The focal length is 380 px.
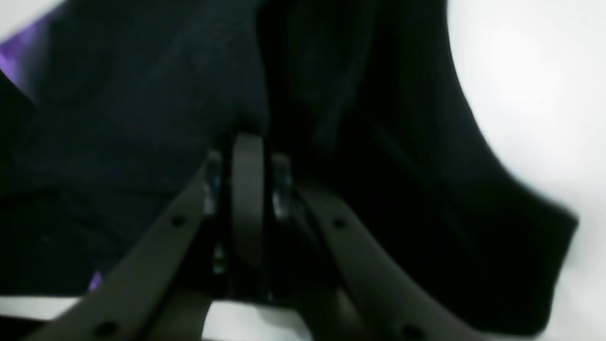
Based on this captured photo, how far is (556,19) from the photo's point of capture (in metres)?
0.15

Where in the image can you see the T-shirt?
(145, 119)

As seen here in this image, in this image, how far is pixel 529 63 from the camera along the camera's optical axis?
15.6 centimetres

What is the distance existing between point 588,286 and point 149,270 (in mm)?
172

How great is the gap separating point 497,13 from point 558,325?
0.414 feet

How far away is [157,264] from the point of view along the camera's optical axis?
68mm

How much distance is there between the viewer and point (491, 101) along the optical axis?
0.522 feet

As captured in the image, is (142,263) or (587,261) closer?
(142,263)

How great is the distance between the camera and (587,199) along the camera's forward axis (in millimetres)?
157

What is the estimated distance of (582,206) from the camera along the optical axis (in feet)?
0.52

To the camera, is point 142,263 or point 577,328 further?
point 577,328

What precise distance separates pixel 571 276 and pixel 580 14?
9.8 cm

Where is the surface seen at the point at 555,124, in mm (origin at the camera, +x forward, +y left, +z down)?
(156, -94, -17)

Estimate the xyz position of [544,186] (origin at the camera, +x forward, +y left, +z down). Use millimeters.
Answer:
(160, -93, 7)

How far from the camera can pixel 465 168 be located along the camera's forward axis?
0.15m

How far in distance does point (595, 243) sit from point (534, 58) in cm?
7.5

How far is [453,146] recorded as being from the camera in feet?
0.50
